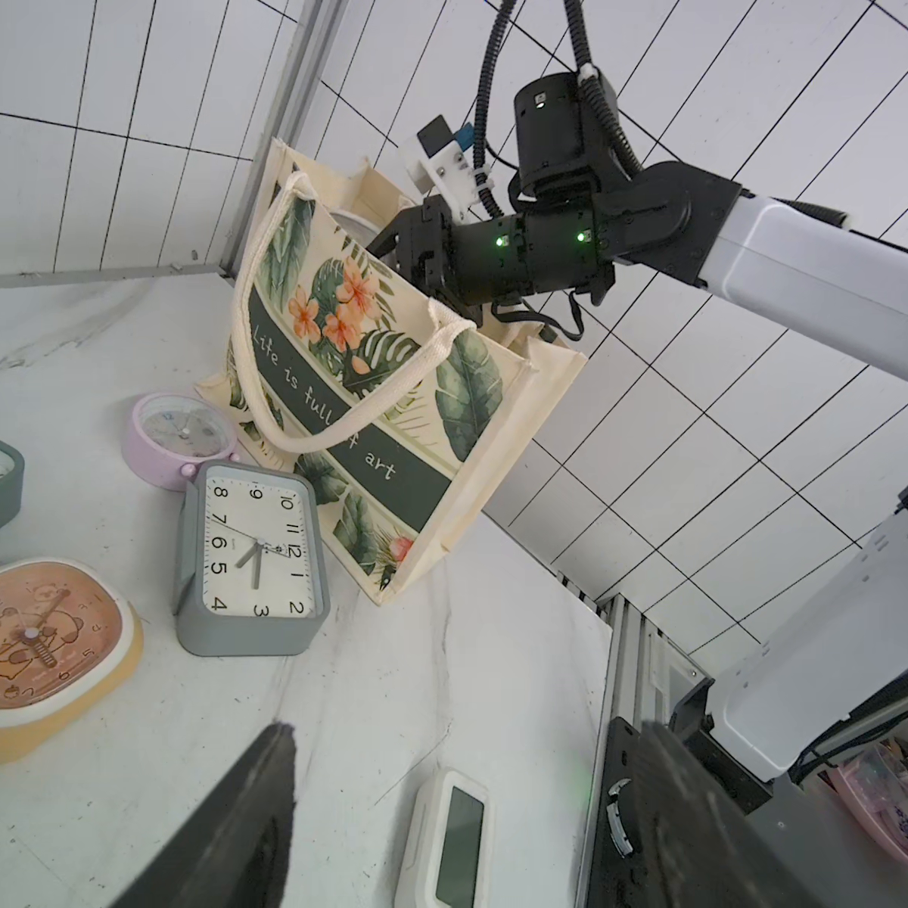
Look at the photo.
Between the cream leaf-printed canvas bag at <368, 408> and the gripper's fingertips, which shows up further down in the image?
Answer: In the image, the gripper's fingertips appear further down.
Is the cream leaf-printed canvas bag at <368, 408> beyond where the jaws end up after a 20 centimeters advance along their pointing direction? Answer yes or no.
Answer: Yes
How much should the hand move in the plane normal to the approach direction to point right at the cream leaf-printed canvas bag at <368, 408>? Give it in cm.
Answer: Move 6.2 centimeters left and 5.3 centimeters down.
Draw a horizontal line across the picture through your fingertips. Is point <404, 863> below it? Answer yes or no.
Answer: Yes.
